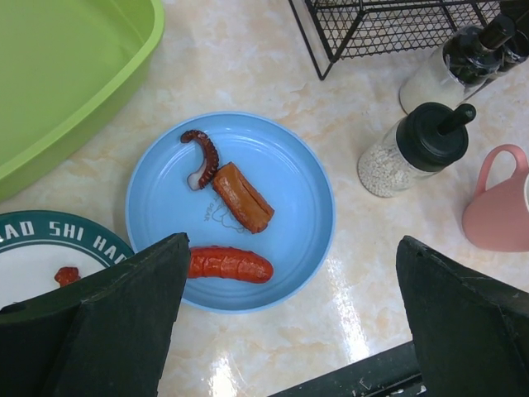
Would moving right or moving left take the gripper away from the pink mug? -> left
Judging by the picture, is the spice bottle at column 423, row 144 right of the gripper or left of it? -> right
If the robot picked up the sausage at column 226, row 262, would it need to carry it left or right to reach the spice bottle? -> right
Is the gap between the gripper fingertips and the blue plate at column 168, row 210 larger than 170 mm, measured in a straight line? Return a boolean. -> true
